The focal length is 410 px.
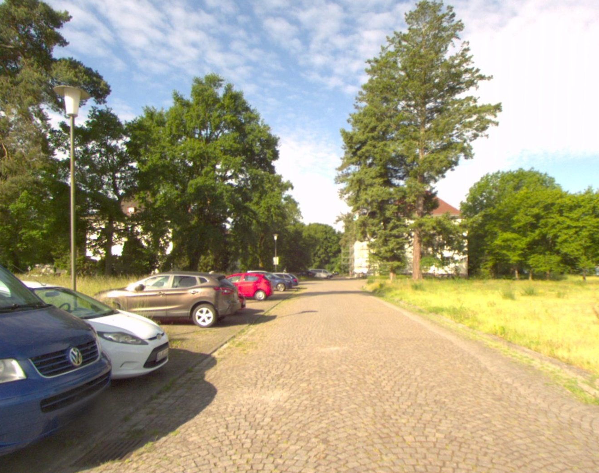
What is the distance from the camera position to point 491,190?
204 feet

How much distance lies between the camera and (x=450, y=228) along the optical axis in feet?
127

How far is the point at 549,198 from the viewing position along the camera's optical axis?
45835 millimetres

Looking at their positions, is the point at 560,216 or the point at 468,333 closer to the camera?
the point at 468,333

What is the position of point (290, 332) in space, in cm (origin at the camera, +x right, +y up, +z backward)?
(-21, -264, -1108)

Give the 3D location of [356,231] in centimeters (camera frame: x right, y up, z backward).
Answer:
(678, 51, -4759)

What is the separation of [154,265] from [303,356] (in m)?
66.3

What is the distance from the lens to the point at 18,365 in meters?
3.25

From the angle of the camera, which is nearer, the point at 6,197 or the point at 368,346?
the point at 368,346

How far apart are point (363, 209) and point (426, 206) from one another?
7.13 meters

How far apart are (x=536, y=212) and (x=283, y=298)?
113ft

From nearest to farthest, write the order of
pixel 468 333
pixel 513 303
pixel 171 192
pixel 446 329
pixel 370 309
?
pixel 468 333, pixel 446 329, pixel 370 309, pixel 513 303, pixel 171 192

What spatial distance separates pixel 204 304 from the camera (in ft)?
38.3

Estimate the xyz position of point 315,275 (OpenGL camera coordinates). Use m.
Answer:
(3.25, -7.02, -73.12)

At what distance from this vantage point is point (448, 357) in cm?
778

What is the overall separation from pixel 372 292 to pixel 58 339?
92.2ft

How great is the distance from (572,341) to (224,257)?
64975mm

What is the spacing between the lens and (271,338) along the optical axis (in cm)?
1019

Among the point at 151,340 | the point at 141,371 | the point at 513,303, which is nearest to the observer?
the point at 141,371

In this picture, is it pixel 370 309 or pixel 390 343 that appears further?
pixel 370 309

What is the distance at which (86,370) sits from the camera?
3.94 m

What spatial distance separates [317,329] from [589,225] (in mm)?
39732

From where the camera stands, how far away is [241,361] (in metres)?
7.81
